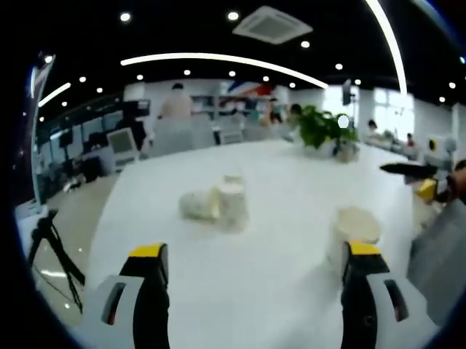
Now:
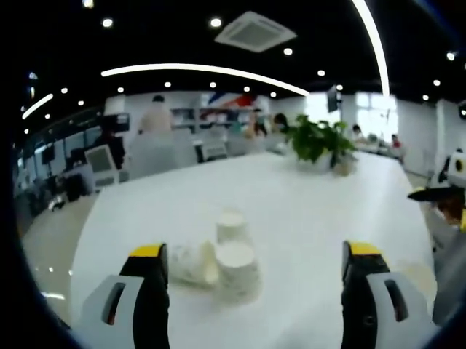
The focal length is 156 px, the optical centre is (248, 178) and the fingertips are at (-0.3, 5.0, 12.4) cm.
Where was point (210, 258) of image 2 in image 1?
[215, 200]
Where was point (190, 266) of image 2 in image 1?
[200, 201]
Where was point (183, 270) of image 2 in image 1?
[194, 203]
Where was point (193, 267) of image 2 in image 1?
[202, 202]
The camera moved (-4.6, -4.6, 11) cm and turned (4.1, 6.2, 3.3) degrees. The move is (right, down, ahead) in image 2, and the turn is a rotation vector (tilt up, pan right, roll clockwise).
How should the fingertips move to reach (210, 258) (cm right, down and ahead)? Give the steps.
Match in image 1: (215, 200)
Lens distortion: too large to triangulate
Estimated depth: about 21.6 cm
Right of the camera: about -6.1 cm
Down from the camera: about 12.6 cm
Offset = (right, down, depth) - fingertips = (-6.1, 12.6, 21.6) - (-0.3, 5.0, 12.4) = (-5.8, 7.6, 9.2) cm
Between the fingers? no
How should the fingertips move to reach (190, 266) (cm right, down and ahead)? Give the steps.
Match in image 1: (200, 201)
Lens distortion: too large to triangulate
Estimated depth: about 18.2 cm
Right of the camera: about -8.2 cm
Down from the camera: about 12.4 cm
Offset = (right, down, depth) - fingertips = (-8.2, 12.4, 18.2) - (-0.3, 5.0, 12.4) = (-7.9, 7.4, 5.8) cm
Between the fingers? no
